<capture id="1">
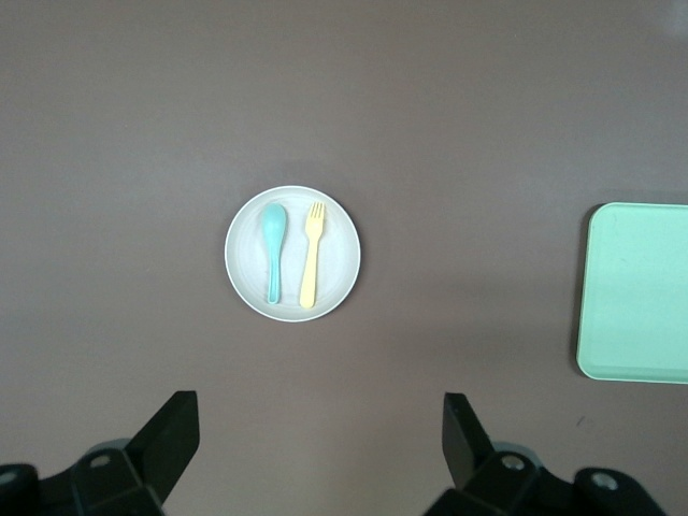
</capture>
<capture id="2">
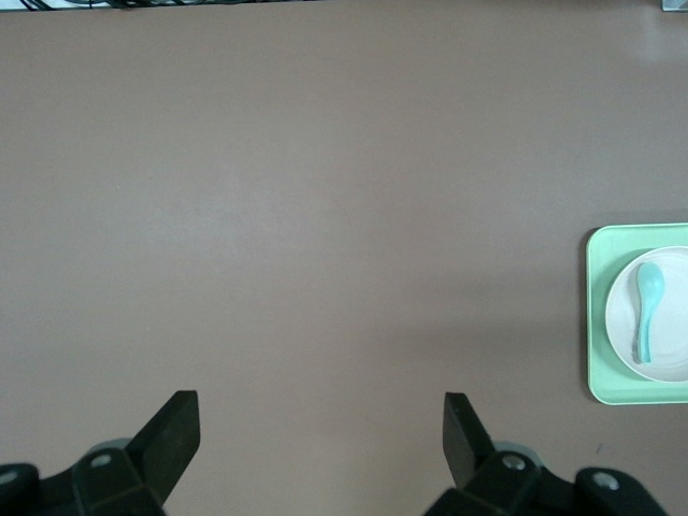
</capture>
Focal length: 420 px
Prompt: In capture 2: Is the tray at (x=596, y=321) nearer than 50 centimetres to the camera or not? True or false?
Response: false

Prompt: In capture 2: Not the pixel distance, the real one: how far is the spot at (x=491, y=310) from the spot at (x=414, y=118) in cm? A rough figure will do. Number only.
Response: 31

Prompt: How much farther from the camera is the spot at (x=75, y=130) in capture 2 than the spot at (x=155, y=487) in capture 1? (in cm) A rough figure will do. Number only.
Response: 50

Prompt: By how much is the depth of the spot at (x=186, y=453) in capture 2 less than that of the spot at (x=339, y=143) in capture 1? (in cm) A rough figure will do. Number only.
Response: 47

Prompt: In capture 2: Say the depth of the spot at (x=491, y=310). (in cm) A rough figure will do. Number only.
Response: 62

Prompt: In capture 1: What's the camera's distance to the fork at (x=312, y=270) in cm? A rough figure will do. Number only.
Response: 62

